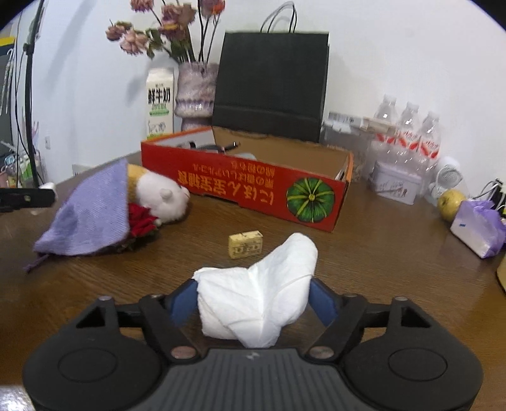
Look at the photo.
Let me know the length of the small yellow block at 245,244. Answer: 0.033m
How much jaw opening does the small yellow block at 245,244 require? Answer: 0.024m
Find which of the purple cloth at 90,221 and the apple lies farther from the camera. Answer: The apple
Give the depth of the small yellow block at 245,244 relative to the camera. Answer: 0.220m
